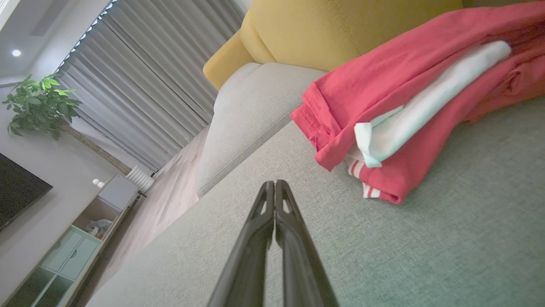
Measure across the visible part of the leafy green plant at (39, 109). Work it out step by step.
Actual span ~ 63.4 cm
Edge pixels: (38, 130), (43, 78)
Span in the image = sqrt((43 - 38)**2 + (130 - 78)**2) = 52 px
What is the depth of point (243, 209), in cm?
27.8
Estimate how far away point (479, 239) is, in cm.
11.5
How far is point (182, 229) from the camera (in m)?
0.375
